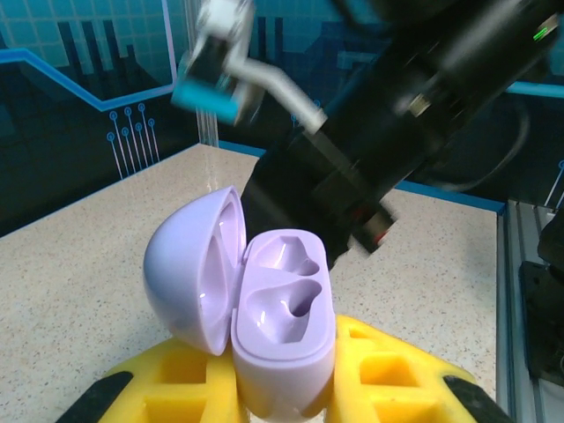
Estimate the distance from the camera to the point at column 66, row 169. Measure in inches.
25.2 inches
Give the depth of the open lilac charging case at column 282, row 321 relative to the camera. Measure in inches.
2.7 inches
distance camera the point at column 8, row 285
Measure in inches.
17.9 inches
